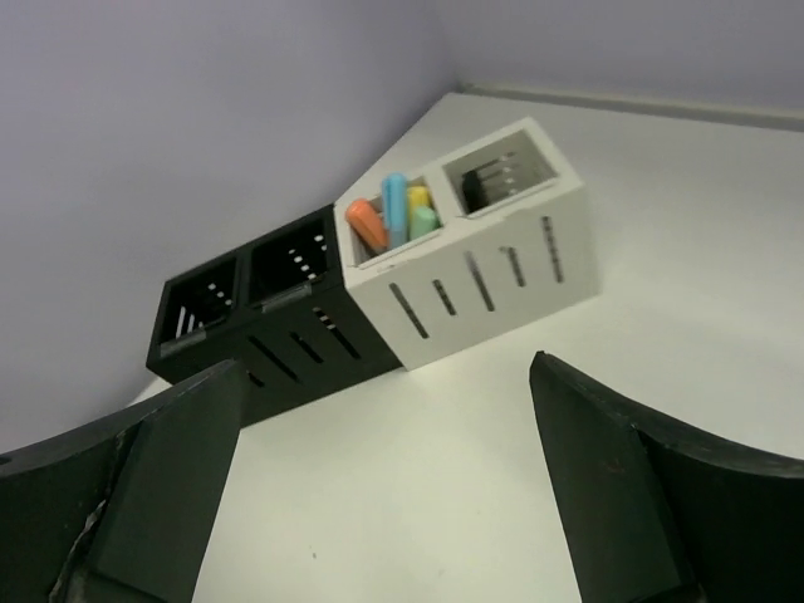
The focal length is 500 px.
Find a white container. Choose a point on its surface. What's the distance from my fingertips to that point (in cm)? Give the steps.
Where the fingertips would meet: at (386, 369), depth ≈ 14.9 cm
White container: at (500, 266), depth ≈ 39.0 cm
Forward = object depth - fingertip depth = 39.0 - 14.9 = 24.1 cm
Right of the fingertips ≈ 8.1 cm
Down from the fingertips ≈ -4.9 cm
Straight-line distance = √(forward² + right² + down²) = √(24.1² + 8.1² + (-4.9)²) = 25.9 cm
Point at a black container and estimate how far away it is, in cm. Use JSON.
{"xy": [269, 307], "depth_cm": 39.4}
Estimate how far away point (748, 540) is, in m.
0.057
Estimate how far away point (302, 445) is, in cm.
46.2
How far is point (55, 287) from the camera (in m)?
0.531
